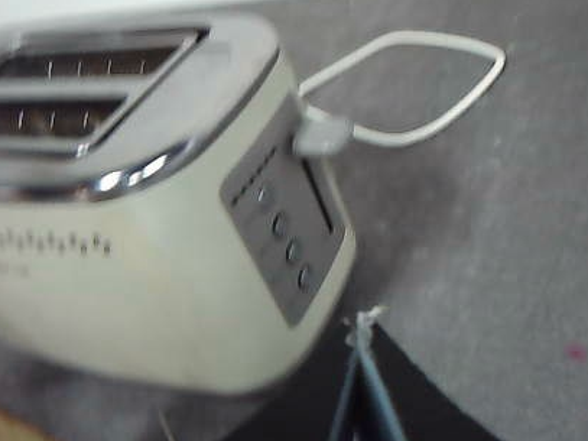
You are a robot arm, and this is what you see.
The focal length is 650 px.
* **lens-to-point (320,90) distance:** 639 millimetres
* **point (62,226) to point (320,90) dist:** 380 millimetres
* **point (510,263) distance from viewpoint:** 406 millimetres
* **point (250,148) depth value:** 316 millimetres
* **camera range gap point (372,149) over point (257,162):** 220 millimetres
